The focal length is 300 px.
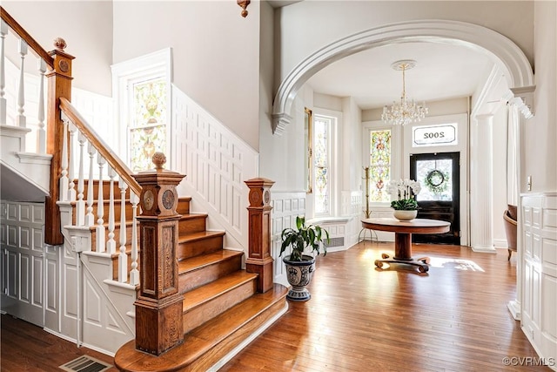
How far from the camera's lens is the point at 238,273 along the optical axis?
3045 mm

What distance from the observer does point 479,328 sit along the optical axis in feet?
8.64

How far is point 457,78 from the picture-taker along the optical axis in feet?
17.7

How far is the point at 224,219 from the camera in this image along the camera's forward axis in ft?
11.2

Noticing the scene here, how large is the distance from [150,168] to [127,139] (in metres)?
0.59

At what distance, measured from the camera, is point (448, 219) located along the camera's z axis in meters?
6.67

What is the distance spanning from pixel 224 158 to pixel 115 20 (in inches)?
111

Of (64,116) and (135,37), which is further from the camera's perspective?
(135,37)

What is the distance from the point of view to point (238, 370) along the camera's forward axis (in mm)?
2066

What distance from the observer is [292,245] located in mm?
3340

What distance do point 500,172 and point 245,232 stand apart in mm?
5837

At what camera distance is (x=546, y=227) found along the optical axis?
7.09 feet

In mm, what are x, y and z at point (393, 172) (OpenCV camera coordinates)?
(2740, -331, 7176)

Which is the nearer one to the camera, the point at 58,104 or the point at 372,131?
the point at 58,104

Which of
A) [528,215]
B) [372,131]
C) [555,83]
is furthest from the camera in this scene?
[372,131]

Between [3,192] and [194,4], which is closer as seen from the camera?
[3,192]

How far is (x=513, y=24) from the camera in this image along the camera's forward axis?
2.63 m

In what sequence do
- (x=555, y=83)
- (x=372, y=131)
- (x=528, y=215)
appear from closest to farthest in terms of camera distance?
(x=555, y=83)
(x=528, y=215)
(x=372, y=131)

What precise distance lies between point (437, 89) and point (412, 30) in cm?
360

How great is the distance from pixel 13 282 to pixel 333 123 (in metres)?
5.63

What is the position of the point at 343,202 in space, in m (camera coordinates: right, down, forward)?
(1.38, 0.35, 6.42)

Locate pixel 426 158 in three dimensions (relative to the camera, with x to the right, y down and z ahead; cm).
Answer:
(337, -62, 690)

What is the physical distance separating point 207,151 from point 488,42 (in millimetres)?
2958
